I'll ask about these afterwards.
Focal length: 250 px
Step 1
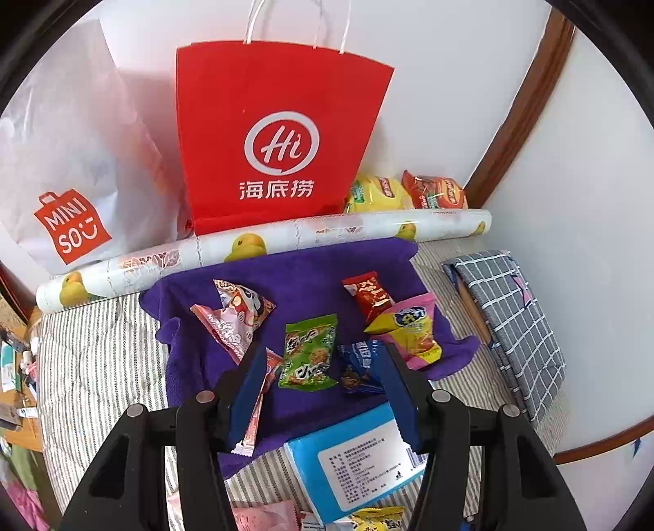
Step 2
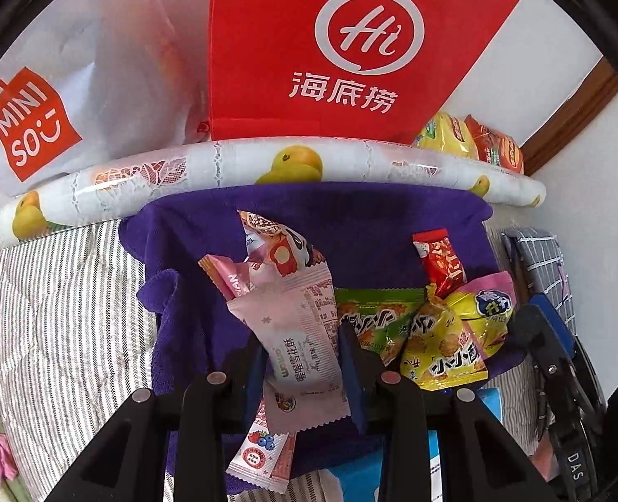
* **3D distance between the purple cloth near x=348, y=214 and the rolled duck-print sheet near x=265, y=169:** 8.6 cm
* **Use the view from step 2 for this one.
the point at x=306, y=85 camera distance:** 17.6 cm
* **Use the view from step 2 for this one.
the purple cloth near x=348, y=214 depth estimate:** 22.7 cm
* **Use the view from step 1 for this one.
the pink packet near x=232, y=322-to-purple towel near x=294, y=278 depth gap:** 10.0 cm
